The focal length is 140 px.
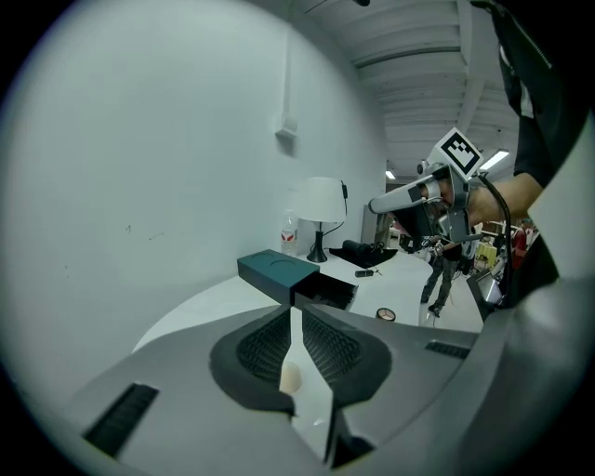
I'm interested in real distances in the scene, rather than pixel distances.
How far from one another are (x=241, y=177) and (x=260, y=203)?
11.7 cm

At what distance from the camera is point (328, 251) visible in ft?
2.500

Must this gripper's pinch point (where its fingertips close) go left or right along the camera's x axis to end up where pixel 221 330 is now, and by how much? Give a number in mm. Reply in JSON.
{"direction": "left", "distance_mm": 51}

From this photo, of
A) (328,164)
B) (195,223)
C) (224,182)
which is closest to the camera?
(195,223)

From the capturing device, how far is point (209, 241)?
39.5 centimetres

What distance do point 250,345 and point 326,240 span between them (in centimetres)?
83.9

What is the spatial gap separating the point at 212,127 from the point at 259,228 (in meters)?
0.376

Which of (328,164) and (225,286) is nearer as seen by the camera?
(225,286)

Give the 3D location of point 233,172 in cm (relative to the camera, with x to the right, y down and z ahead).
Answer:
(-20.4, -21.3, 40.7)

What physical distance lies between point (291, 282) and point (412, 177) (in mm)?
5914

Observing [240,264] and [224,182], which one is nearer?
[224,182]

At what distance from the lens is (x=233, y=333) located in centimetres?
6.5

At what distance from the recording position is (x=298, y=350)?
22.5 cm

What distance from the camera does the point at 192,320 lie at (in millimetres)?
261

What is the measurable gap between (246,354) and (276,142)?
62.1cm

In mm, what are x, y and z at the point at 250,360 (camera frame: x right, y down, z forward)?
(-27, 70, 63)

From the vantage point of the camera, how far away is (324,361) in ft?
0.251

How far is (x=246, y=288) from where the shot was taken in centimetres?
41.2

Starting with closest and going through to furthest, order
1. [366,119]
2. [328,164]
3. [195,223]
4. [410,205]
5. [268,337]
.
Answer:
[268,337]
[410,205]
[195,223]
[328,164]
[366,119]

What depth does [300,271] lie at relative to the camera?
39.4 cm

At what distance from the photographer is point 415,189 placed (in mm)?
154

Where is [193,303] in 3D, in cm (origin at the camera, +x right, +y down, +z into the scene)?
(-28.6, 18.2, 31.7)

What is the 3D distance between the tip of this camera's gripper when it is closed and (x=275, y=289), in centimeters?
26.4

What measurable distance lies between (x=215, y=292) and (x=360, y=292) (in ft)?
1.478

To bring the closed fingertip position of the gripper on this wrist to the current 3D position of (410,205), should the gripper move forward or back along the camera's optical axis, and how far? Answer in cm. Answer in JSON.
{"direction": "forward", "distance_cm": 5.4}

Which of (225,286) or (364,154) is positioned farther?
(364,154)

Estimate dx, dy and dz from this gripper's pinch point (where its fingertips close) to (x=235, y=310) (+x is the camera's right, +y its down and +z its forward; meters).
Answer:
(-0.164, 0.130, 0.208)
